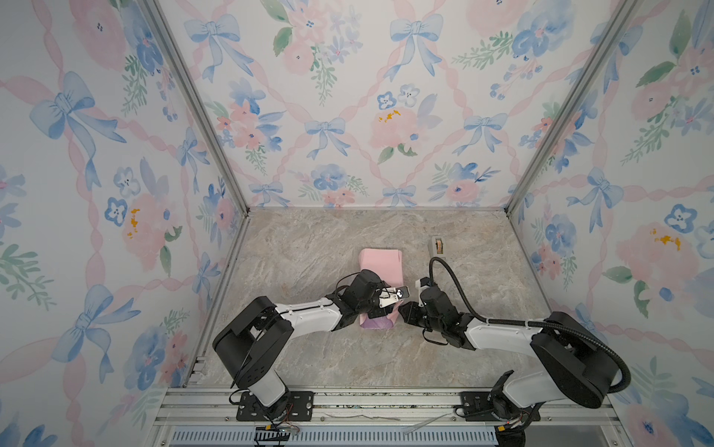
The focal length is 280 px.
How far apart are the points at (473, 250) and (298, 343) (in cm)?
74.6
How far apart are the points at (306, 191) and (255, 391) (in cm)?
83.6
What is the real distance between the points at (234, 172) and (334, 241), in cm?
49.3
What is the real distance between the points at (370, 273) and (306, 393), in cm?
38.4
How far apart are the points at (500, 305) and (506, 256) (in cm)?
22.5
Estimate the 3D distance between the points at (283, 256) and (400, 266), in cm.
45.5
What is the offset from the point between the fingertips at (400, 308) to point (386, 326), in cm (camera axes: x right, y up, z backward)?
-4.7, -5.5, 0.6
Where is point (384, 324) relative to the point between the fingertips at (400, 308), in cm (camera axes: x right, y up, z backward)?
-5.4, -5.0, 0.4
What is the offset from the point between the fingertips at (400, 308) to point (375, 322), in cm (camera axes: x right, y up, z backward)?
-8.3, -4.4, -0.6
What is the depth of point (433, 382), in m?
0.804
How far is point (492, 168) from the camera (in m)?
1.129
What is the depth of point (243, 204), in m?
1.240
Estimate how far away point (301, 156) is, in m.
1.086
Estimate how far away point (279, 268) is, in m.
1.050
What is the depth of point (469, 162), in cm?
111.1
